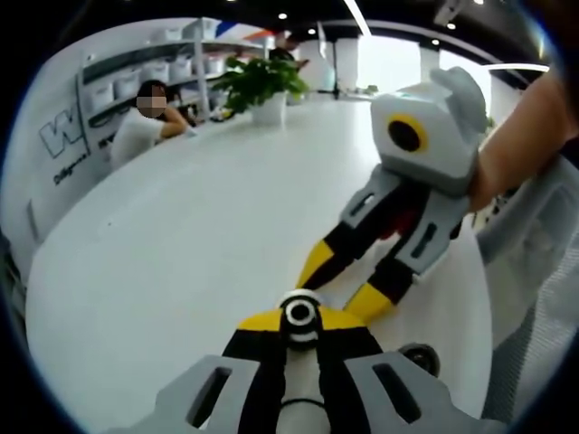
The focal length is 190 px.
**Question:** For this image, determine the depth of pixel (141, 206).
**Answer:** about 29.3 cm

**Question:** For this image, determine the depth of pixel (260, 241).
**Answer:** about 20.6 cm

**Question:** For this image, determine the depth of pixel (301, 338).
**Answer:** about 10.9 cm

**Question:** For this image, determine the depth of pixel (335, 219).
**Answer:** about 22.6 cm

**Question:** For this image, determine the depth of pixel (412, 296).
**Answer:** about 14.0 cm

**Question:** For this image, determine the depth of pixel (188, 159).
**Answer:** about 46.3 cm

